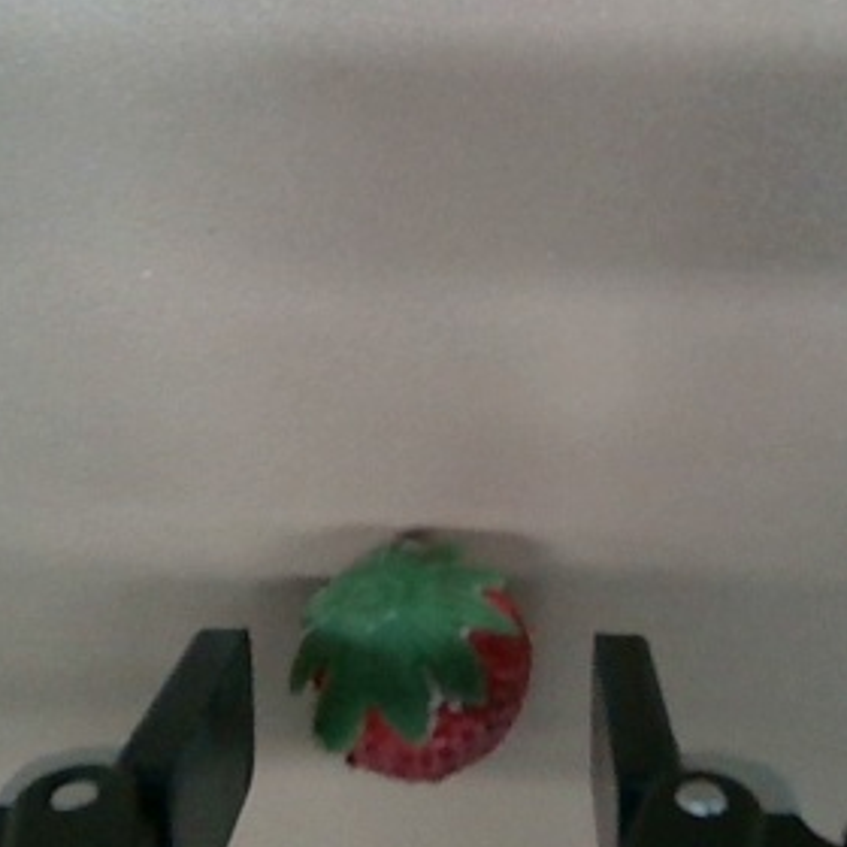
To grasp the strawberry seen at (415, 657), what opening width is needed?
Approx. 0.029 m
